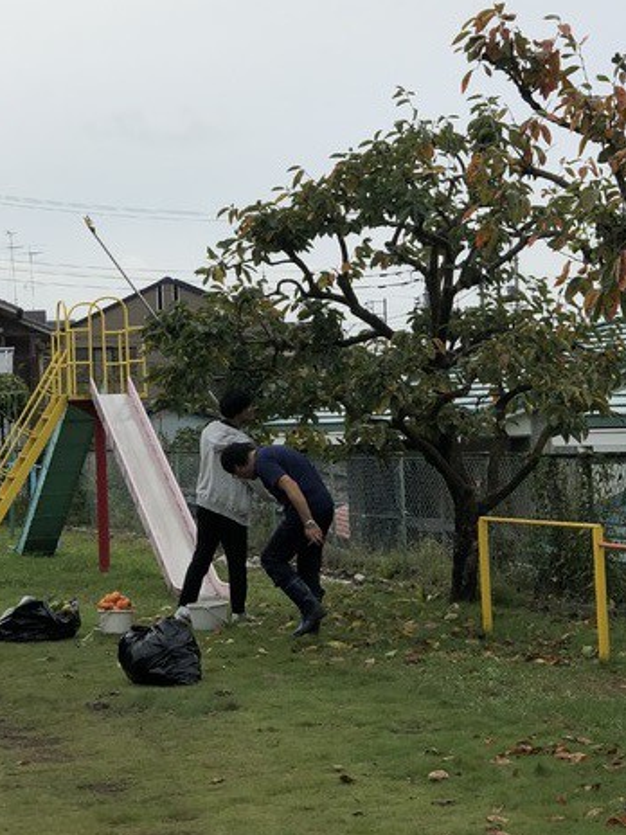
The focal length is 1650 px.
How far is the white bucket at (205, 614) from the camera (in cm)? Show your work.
Edge pixels: (187, 614), (229, 614)
Actual size ≈ 35.4 cm
Size in pixels = 229 - 187 = 42 px
Depth = focal length × actual size / size in pixels = 1650 × 35.4 / 42 = 1390.7 cm
